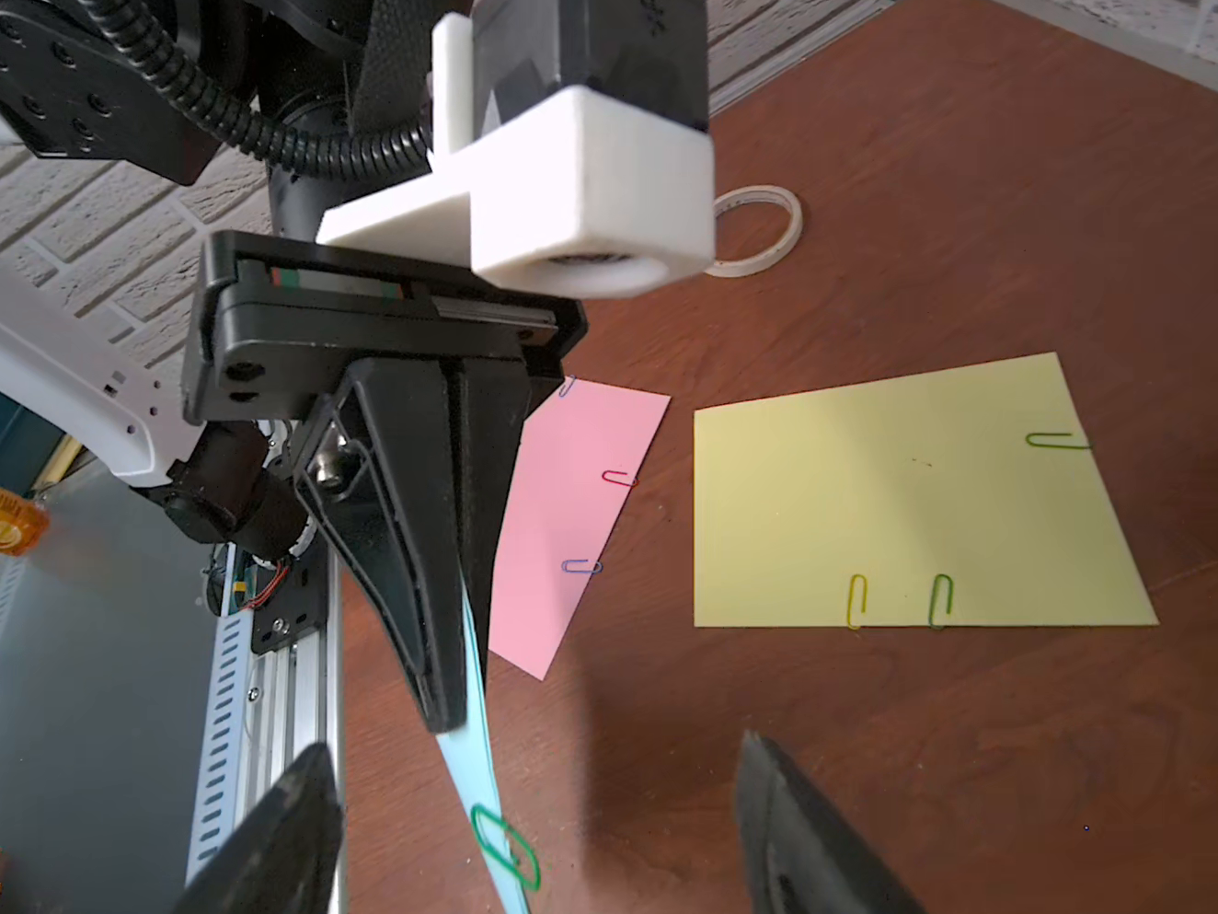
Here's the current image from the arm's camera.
**Question:** Were both items moved onto the same ray from the camera without changing their distances, which would be the occluder, the green paperclip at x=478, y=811 or the tape roll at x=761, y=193?
A: the tape roll
B: the green paperclip
**Answer:** B

**Question:** If they were matching objects, which would take up more pixels in this wrist-camera shot, the green paperclip or the tape roll?
A: the green paperclip
B: the tape roll
**Answer:** A

**Question:** A pointer held at the tape roll should indicate the green paperclip. Which way in the image does it aim horizontally, right or left?
A: left
B: right
**Answer:** A

**Question:** If you swept your eyes up from the bottom edge of the picture, which of the tape roll or the green paperclip would you come to first?
A: the tape roll
B: the green paperclip
**Answer:** B

**Question:** From the camera's view, which side of the green paperclip should you push, left or right, to slide it toward the tape roll?
A: left
B: right
**Answer:** A

